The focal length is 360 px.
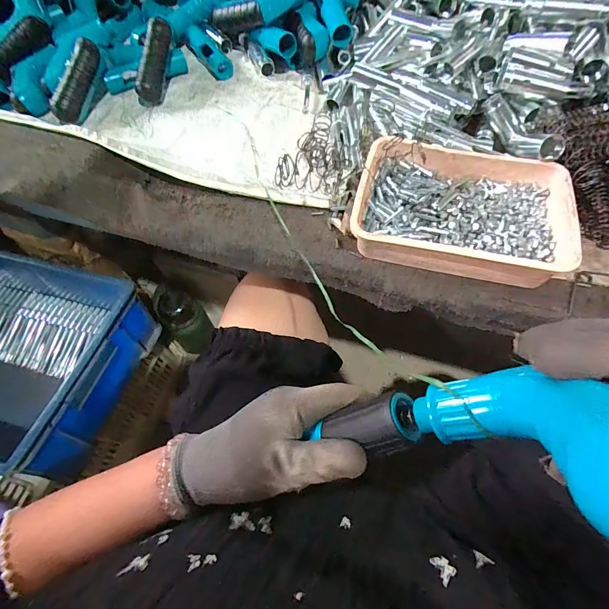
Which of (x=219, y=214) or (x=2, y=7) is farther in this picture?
(x=2, y=7)

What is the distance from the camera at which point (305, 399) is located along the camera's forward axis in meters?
0.25

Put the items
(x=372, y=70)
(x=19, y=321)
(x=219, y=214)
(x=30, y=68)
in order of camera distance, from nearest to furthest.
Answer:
1. (x=219, y=214)
2. (x=372, y=70)
3. (x=30, y=68)
4. (x=19, y=321)

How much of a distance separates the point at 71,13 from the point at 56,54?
8.4 cm

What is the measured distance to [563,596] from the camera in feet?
1.02

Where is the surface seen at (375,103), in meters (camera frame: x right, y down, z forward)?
(0.088, -0.248, 0.441)

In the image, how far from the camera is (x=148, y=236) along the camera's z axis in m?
0.40

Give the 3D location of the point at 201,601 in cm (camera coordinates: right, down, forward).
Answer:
(-5.1, 14.7, 17.7)

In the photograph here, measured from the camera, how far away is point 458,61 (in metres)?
0.43

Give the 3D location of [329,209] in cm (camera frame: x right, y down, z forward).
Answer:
(2.7, -10.4, 39.2)

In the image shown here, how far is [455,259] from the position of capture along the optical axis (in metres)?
0.34

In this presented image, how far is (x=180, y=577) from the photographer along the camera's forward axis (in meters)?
0.19

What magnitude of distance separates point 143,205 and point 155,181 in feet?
0.11

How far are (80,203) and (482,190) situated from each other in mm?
437

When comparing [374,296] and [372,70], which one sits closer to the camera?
[374,296]

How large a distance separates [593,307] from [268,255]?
0.31 metres

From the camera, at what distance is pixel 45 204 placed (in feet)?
1.26

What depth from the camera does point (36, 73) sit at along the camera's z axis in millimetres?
490

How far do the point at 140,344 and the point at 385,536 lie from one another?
520mm

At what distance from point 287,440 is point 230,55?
0.59 m

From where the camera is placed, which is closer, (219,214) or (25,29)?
(219,214)

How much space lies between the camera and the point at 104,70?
1.623 feet

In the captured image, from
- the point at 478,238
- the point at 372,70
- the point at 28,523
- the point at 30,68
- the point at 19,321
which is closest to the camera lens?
the point at 28,523
